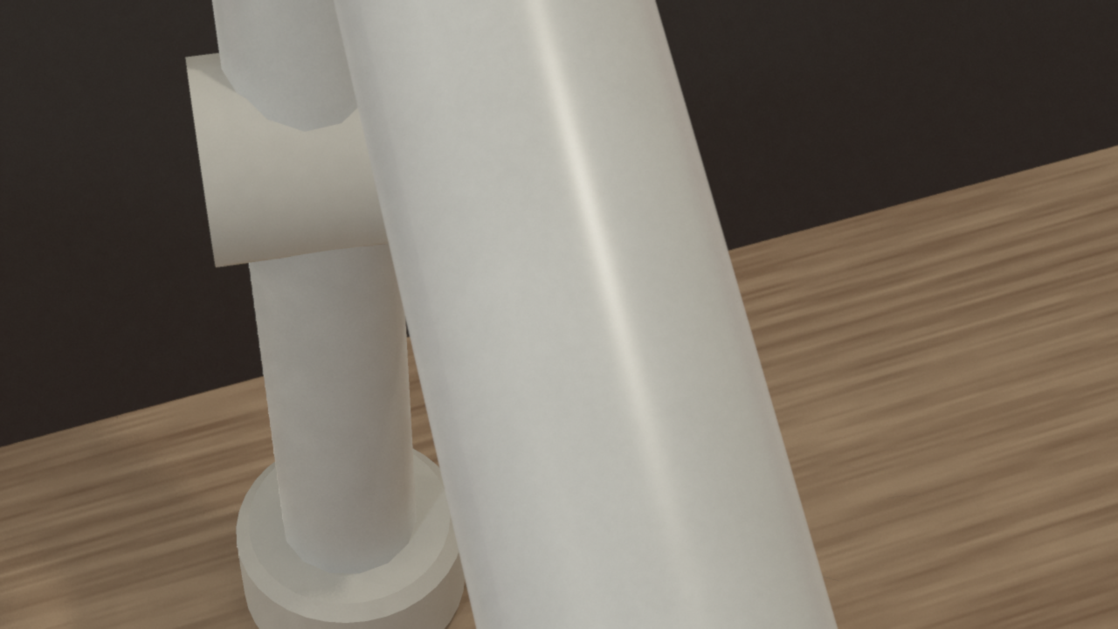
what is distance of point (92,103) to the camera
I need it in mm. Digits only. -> 1127
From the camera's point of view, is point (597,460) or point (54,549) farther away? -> point (54,549)
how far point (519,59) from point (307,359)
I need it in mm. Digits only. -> 345
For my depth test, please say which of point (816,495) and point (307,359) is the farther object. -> point (816,495)
